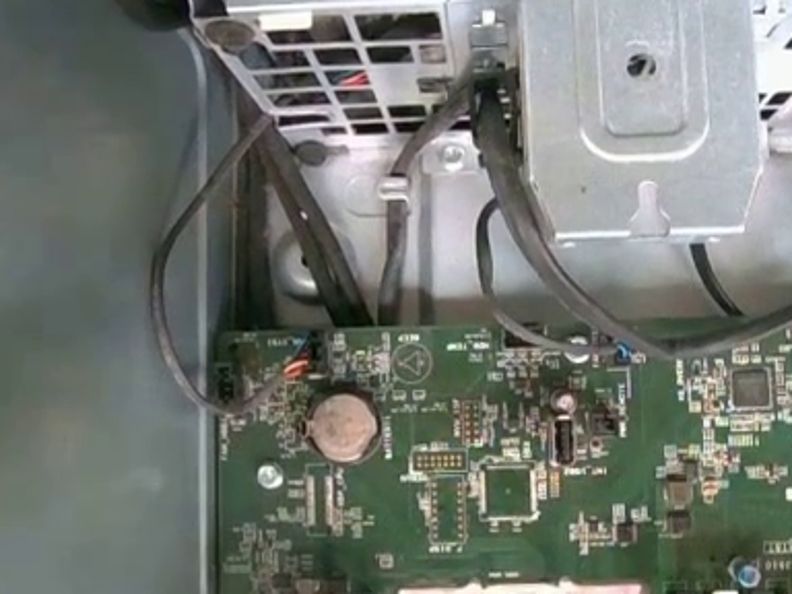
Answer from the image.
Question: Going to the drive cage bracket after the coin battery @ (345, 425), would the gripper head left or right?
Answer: right

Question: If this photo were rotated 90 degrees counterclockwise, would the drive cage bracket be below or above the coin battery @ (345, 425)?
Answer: above

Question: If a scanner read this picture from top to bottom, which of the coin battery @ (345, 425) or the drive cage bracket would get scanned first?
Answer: the drive cage bracket

